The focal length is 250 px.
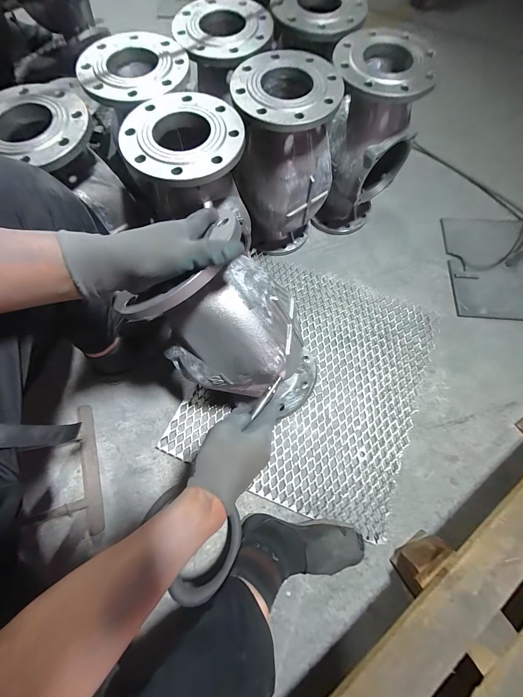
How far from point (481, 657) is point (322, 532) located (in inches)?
12.44

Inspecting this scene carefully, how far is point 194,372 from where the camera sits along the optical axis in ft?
1.480

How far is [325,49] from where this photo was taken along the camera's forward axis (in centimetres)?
55.8

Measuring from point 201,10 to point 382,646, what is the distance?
1.313m

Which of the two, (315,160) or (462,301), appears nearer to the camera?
(315,160)

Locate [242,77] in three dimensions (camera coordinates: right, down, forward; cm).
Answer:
(-3.6, -53.1, 49.9)

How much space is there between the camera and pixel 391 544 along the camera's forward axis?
1.907ft

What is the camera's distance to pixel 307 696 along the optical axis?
19.28 inches

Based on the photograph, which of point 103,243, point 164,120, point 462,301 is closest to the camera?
point 103,243

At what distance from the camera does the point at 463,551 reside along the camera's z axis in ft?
1.554

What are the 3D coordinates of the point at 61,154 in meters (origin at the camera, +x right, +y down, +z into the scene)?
(-0.345, -0.334, 0.439)

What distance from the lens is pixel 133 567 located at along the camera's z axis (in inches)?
9.51

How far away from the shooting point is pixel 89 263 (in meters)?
0.256

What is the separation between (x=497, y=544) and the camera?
1.541ft

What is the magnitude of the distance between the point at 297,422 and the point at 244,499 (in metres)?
0.221

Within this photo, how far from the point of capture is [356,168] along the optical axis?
615mm

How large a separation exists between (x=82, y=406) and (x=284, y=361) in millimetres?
567

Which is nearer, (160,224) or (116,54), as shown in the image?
(160,224)

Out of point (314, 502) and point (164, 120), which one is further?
point (314, 502)

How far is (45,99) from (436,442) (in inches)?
42.95

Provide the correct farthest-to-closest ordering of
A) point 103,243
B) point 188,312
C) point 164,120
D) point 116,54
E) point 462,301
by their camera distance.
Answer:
point 462,301 > point 116,54 > point 164,120 > point 188,312 > point 103,243

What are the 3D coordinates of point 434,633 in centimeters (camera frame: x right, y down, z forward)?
(29.1, 47.9, 42.8)

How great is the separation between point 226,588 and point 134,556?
27.7 centimetres
